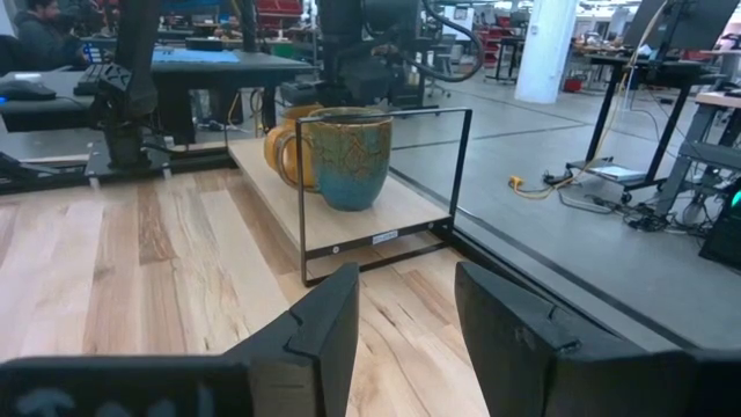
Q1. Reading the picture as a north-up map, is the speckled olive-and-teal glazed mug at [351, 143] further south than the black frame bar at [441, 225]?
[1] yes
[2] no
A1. 2

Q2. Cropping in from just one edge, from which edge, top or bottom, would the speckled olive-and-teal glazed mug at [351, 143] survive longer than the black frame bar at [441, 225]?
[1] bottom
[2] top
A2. 1

